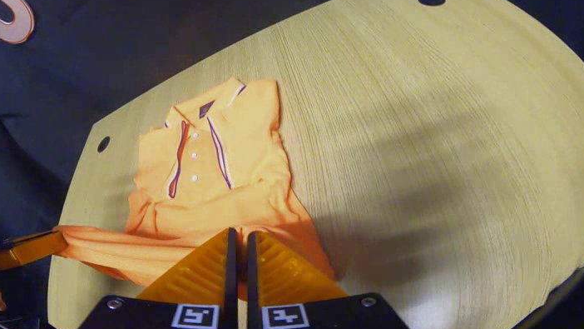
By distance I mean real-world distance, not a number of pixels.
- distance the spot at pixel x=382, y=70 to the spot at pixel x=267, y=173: 8.5 inches
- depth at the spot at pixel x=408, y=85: 11.8 inches
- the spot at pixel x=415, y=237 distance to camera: 8.5 inches
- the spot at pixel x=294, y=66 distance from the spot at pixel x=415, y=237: 13.1 inches
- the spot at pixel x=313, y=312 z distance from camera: 3.0 inches
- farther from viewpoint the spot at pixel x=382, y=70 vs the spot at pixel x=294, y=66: The spot at pixel x=294, y=66
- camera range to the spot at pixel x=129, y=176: 16.6 inches
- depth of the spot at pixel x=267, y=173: 12.2 inches
